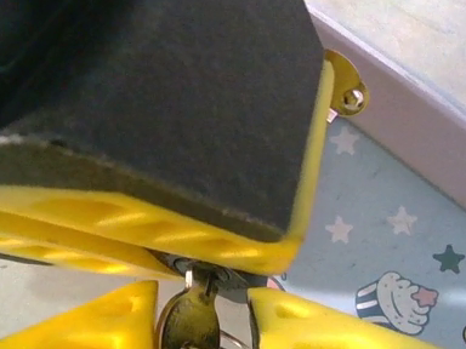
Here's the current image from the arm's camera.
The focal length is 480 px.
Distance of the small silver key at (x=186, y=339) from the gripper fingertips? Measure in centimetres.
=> 1.0 centimetres
